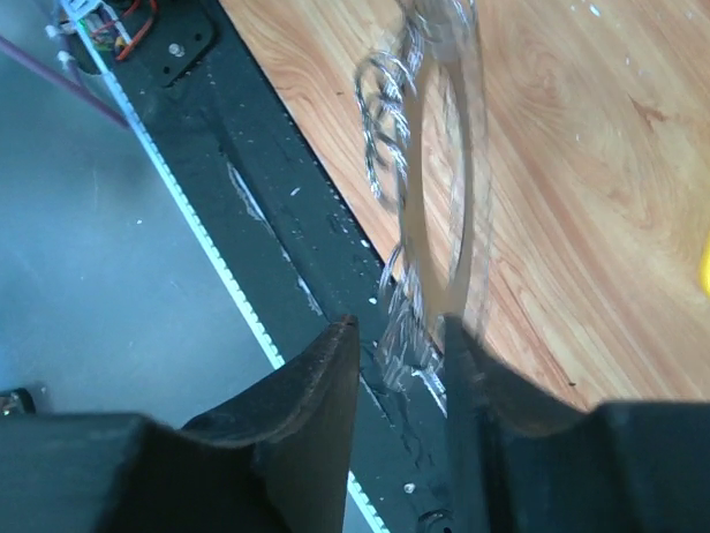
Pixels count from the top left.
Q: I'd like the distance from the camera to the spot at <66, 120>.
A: About 48.6cm.
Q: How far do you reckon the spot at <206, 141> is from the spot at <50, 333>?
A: About 27.5cm.
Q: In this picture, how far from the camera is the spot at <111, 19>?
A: About 45.1cm.
